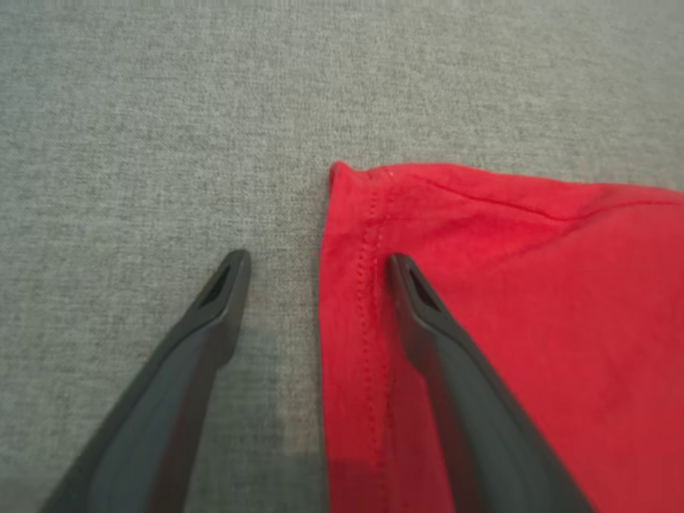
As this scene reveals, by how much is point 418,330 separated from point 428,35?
11.3 cm

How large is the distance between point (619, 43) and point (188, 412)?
21.9 cm

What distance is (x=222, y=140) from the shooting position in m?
0.100

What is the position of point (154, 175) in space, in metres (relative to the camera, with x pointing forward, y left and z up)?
(0.093, 0.054, 0.023)

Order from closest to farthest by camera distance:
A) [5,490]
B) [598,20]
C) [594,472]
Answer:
[5,490]
[594,472]
[598,20]

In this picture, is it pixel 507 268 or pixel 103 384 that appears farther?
pixel 507 268

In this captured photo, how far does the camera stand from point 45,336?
0.078m

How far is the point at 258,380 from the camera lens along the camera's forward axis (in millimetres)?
85

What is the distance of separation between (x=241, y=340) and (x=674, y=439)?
4.96 inches

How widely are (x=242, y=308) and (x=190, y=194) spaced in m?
0.036

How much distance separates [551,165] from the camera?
0.123m

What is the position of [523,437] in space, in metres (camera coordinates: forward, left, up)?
(0.060, -0.030, -0.030)

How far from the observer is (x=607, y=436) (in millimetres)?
100

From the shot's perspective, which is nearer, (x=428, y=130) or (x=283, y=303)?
(x=283, y=303)

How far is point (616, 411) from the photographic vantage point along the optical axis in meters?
0.103

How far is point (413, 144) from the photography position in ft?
0.372

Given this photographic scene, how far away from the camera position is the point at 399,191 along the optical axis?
0.105 m

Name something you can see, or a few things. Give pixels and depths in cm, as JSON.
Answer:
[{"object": "stitched hem", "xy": [363, 285], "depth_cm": 9.7}]
